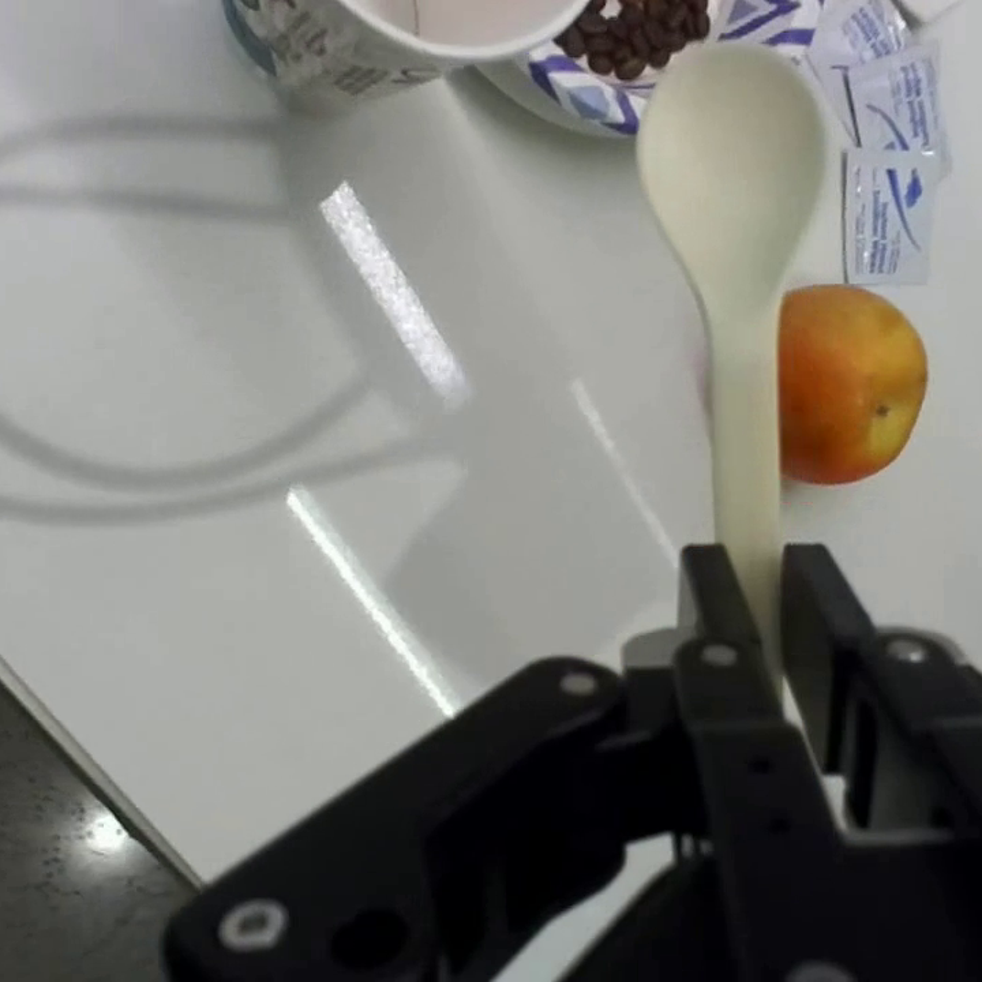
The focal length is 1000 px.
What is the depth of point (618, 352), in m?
0.382
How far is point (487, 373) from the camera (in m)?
0.358
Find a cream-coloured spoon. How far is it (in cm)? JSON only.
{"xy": [715, 206], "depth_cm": 18.7}
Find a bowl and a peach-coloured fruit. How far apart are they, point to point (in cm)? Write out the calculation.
Bowl: pixel (593, 104), depth ≈ 32.0 cm
Peach-coloured fruit: pixel (854, 373), depth ≈ 35.8 cm
Gap in the image plane ≈ 12.4 cm
Depth gap = 35.8 − 32.0 = 3.8 cm
Straight-line distance = √(gap in the image plane² + depth gap²) = √(12.4² + 3.8²) = 13.0 cm
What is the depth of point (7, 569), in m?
0.293
